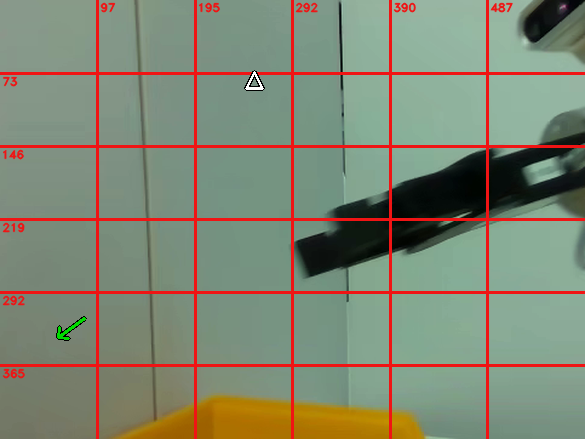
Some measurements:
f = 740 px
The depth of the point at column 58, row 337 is 0.513 metres.
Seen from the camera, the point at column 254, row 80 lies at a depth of 0.756 metres.
